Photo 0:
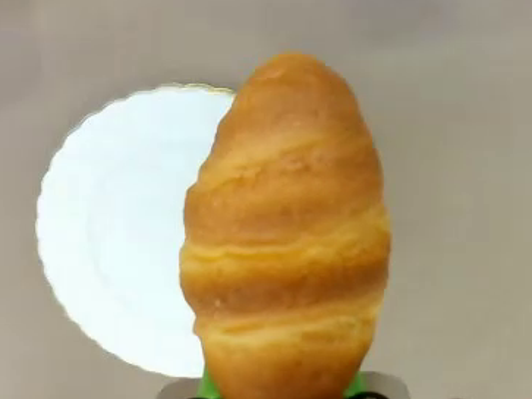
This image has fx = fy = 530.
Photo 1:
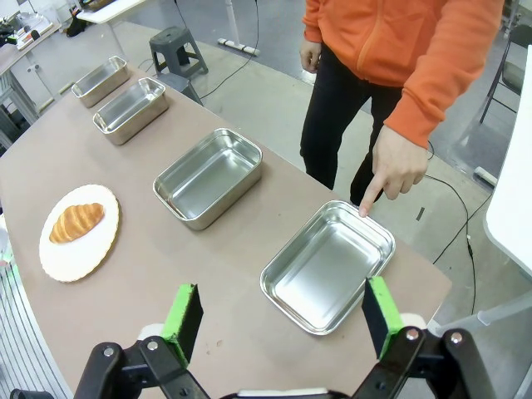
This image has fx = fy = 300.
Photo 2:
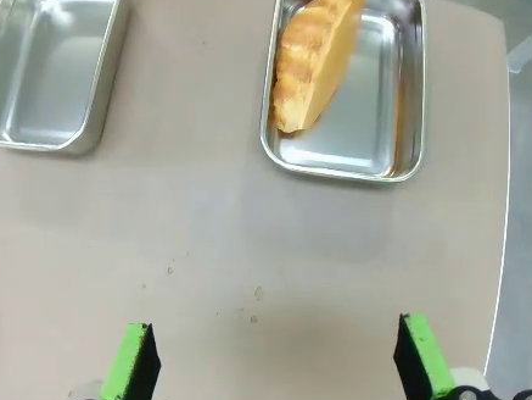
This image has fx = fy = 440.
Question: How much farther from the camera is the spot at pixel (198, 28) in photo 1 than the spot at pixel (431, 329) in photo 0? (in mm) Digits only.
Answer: 2414

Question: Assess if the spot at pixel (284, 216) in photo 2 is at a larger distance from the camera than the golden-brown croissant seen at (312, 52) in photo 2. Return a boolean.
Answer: true

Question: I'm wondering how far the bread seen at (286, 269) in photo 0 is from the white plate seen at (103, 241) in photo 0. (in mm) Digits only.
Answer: 287

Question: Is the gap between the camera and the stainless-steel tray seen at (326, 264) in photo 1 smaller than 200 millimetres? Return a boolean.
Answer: false

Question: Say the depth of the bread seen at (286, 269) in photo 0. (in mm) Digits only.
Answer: 115

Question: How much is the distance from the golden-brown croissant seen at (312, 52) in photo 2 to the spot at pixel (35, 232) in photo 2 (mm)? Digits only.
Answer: 287

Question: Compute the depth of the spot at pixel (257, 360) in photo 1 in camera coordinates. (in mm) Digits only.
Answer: 394

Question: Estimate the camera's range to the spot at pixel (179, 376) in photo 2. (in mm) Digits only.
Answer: 352

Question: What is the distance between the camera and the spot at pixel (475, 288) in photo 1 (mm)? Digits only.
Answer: 1167

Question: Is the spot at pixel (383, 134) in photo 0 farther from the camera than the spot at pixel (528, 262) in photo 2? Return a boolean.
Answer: false

